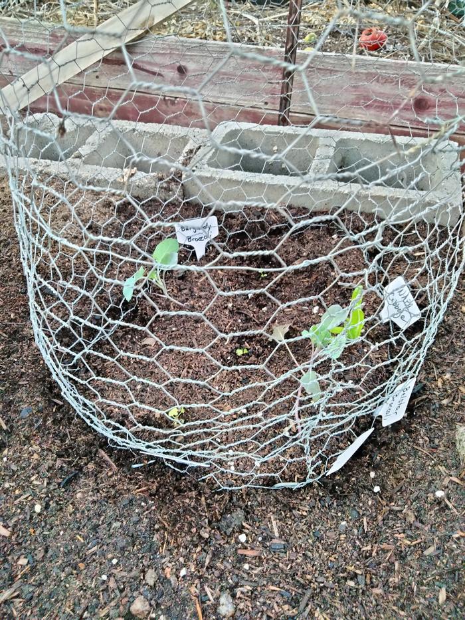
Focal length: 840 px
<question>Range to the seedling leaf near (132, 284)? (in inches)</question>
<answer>41.4 inches.</answer>
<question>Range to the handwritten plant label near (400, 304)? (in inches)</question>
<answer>42.0 inches.</answer>
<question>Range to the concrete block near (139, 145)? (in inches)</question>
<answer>52.6 inches.</answer>
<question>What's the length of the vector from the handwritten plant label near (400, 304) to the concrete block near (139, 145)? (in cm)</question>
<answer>It comes to 51.9 centimetres.</answer>
